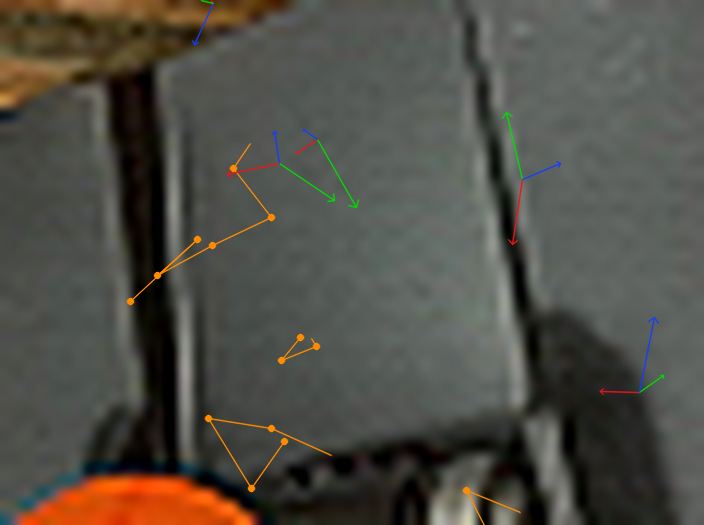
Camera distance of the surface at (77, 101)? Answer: 57.1 cm
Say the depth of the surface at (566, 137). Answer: 45.3 cm
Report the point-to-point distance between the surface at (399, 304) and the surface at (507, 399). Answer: 7.2 cm
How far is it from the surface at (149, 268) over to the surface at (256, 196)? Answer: 6.8 cm
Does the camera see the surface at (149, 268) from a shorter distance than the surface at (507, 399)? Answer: no
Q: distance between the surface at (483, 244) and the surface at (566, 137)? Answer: 6.3 cm
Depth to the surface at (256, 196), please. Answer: 55.8 cm
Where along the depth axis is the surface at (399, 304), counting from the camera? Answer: 51.0 cm
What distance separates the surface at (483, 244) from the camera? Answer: 49.1 cm
